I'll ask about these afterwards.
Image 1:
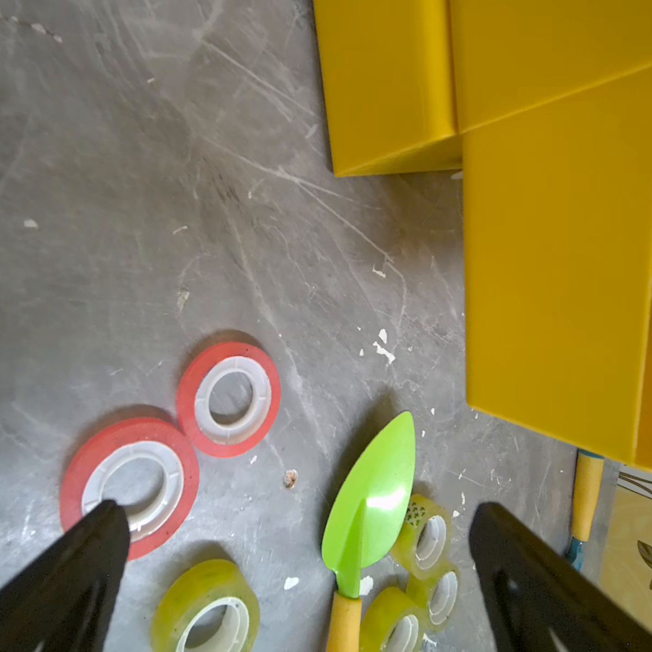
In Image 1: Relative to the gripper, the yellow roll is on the left.
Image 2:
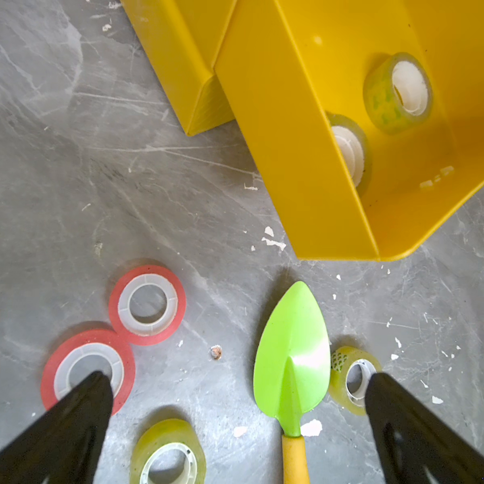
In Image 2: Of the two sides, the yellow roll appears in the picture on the right.
